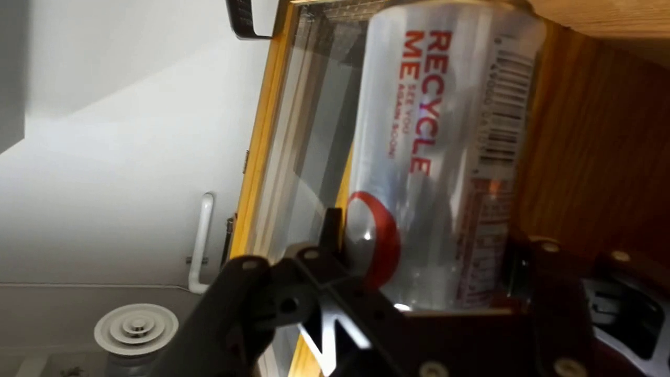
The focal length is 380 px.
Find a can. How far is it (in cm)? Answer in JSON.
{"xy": [452, 50], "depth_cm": 10.6}
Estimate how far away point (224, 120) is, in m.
2.58
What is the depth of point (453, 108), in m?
0.11
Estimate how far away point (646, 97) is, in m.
0.43
